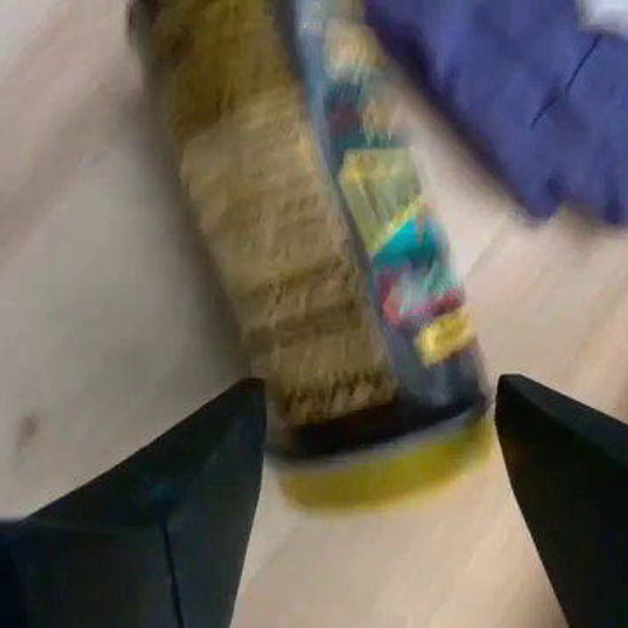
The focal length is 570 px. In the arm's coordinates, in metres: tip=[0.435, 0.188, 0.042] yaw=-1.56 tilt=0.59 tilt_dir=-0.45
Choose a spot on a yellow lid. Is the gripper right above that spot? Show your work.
Yellow lid: at (386, 470)
Going straight down, the gripper lands at: (377, 409)
Gap right in the picture ≈ 0.000 m
Gap up in the picture ≈ -0.011 m
Picture right, in the arm's axes = (cos(yaw), sin(yaw)) = (cos(-1.56), sin(-1.56)) = (0.011, -1.000)
Picture up, in the arm's axes = (-sin(yaw), cos(yaw)) = (1.000, 0.011)
Move = gap right · picture right + gap up · picture up = 0.000 · (0.011, -1.000) + (-0.011) · (1.000, 0.011) = (-0.011, 0.000) m
Goal = tip + move = (0.435, 0.188) + (-0.011, 0.000) = (0.424, 0.188) m
Length of the move = √((-0.011)² + 0.000²) = 0.011 m
Lined up (within 0.02 m)? 0.011 < 0.02, so yes
